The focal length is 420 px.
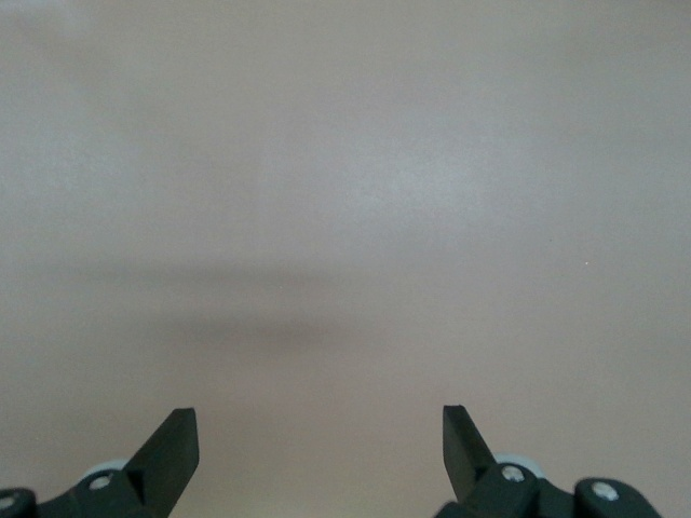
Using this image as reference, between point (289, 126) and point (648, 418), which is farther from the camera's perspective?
point (648, 418)

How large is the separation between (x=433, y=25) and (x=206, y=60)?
33.1 cm

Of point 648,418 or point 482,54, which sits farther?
point 648,418

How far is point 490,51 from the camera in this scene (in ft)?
1.958

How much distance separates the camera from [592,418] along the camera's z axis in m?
0.653

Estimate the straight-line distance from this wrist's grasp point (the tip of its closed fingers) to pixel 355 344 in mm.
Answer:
488

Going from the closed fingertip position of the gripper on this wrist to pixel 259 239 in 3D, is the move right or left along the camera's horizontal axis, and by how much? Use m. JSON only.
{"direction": "left", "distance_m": 0.123}

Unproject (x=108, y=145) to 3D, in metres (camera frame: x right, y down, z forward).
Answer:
(-0.358, -0.172, 0.618)

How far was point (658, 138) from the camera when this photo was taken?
607 millimetres

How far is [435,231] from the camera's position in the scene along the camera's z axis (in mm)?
626

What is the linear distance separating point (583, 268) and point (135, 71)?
72.8 cm

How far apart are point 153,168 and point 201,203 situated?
0.285 ft

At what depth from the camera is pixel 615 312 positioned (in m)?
0.635

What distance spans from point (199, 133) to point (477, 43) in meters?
0.425

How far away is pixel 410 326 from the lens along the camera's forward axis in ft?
2.106

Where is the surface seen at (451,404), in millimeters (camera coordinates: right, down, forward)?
(162, 225, 653)

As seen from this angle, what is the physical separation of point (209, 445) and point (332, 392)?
0.709ft

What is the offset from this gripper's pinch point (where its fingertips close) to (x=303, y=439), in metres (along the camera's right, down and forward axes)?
(-0.060, 0.226, 0.500)

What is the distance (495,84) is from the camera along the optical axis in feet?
1.974

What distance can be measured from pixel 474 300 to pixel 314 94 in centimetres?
38.8

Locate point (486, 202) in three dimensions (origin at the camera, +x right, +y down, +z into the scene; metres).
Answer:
(0.205, -0.087, 0.620)

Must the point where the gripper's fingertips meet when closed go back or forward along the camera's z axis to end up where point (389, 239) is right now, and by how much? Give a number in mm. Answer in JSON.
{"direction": "forward", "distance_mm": 464}

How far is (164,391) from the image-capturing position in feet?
2.151

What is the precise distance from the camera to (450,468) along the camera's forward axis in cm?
13.7
